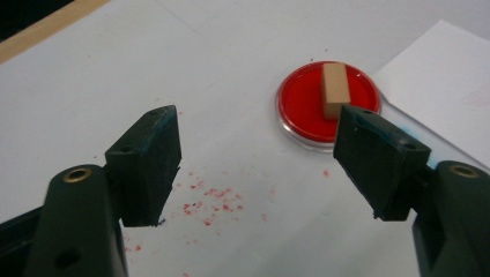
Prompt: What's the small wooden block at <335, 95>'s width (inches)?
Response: Approx. 0.7 in

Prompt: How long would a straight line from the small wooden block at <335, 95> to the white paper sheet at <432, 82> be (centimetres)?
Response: Approx. 9.9 cm

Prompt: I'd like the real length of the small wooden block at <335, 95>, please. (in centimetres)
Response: Approx. 4.0 cm

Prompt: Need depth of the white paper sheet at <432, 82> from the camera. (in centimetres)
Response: Approx. 20.1 cm

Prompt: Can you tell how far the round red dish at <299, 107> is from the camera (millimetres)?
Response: Approx. 196 mm

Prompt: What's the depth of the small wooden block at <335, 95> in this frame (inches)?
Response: Approx. 6.6 in

